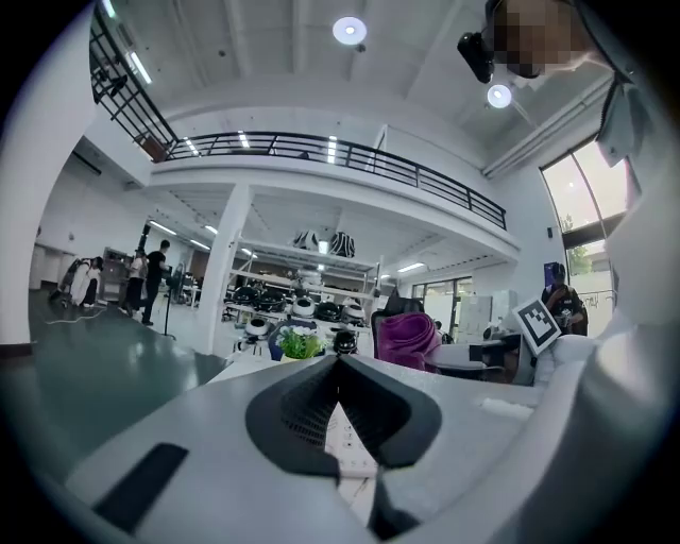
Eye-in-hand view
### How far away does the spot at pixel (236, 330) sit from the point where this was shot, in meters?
around 2.029m

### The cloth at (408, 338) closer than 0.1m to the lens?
nope

